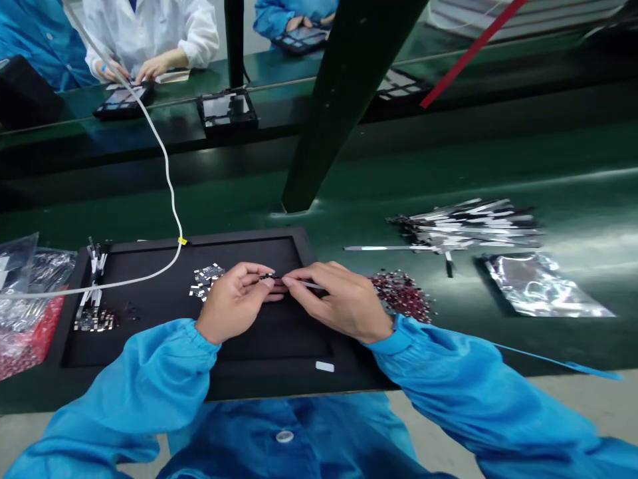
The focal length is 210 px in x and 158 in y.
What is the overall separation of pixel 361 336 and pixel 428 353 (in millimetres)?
61

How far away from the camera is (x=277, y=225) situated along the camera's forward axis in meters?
0.410

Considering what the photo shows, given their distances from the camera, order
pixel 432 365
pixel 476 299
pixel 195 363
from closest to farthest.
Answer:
pixel 195 363
pixel 432 365
pixel 476 299

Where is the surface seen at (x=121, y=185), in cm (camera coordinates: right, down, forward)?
(-84.1, -34.2, 69.3)

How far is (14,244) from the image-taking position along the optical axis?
212 mm

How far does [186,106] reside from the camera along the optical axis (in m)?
0.894

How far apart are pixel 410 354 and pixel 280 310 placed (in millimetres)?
135

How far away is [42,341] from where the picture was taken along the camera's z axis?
17.0cm

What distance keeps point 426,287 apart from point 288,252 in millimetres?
211

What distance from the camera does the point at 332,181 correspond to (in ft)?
1.660

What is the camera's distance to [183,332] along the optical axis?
0.196 m

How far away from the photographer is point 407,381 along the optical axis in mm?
289

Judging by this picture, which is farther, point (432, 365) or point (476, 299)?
point (476, 299)

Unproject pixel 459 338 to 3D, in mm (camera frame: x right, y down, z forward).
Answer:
(129, 135, 301)

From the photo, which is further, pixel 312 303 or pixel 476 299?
pixel 476 299

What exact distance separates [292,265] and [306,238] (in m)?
0.068

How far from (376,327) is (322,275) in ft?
0.281

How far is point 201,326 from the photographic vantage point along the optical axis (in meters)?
0.207

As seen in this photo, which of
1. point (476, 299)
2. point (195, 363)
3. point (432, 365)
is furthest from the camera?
point (476, 299)

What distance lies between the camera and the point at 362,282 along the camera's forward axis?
0.886ft

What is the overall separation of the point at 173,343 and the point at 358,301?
199mm

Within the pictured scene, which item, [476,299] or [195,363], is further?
[476,299]

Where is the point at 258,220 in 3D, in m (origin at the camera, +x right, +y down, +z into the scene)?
(-0.107, -0.050, 0.402)
